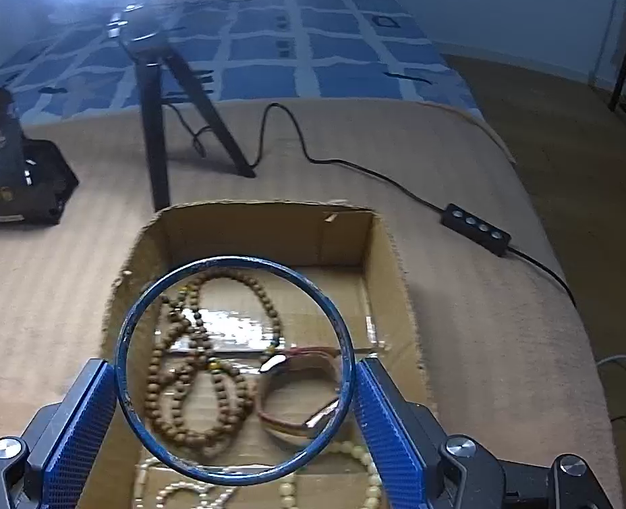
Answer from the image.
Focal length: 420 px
Using depth, how far is the spot at (334, 87) from the cardboard box at (390, 281)? [cm]
Answer:
39.1
The cardboard box at (390, 281): less than 10 centimeters from camera? (Y/N)
Answer:
N
Need depth of the spot at (581, 231) from the camera. [cm]
Answer:
88.3
Range to the spot at (334, 87)? [cm]
Answer:
56.3
the camera and the spot at (496, 150) less than 90 centimeters apart? (Y/N)
Answer:
Y
